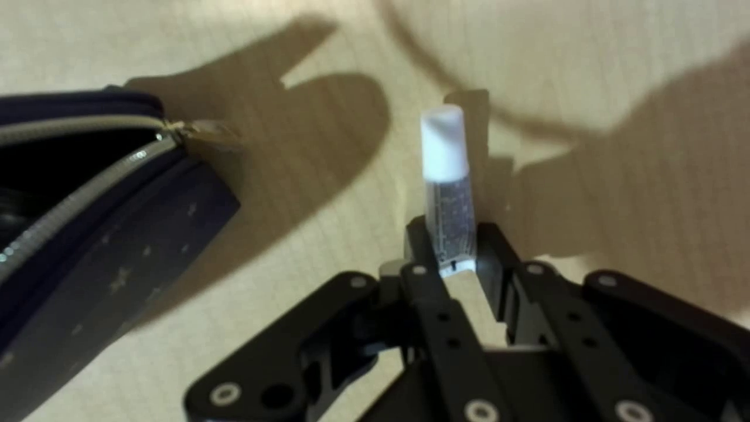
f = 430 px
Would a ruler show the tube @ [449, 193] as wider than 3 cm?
no

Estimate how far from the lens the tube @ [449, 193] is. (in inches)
6.0 in

